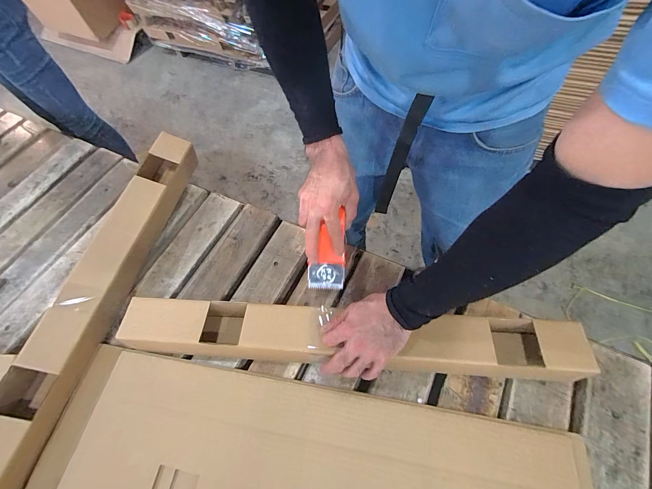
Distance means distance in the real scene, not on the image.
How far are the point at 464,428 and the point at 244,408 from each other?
330 mm

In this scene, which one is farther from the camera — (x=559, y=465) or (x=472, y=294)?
(x=559, y=465)

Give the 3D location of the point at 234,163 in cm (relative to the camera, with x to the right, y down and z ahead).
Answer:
(-47.4, -42.1, 153.4)

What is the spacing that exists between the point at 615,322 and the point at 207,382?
127.4 cm

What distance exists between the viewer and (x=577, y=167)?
0.698ft

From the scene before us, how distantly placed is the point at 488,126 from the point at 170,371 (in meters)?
0.627

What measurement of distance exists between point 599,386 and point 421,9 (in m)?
0.568

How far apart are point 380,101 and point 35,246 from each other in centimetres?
79.6

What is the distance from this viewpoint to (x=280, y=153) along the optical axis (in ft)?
5.022

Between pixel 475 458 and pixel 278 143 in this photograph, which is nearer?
pixel 475 458

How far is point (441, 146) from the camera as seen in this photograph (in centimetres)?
48.3

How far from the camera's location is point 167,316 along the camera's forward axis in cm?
49.4

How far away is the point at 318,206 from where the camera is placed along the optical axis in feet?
1.390

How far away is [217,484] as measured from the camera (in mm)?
423

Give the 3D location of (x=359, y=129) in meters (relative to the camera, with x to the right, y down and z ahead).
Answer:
(0.062, -0.213, 0.549)

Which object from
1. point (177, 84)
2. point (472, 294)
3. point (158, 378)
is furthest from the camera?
point (177, 84)

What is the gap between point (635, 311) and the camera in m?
1.013

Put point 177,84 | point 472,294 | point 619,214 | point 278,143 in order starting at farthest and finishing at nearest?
point 177,84
point 278,143
point 472,294
point 619,214

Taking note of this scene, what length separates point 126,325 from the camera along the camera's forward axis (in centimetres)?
48.9

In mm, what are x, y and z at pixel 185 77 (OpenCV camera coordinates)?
(-878, -1046, 1846)

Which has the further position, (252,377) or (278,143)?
(278,143)

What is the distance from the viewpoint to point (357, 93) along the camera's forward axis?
49.3cm

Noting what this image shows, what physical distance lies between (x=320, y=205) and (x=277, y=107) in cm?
147.9
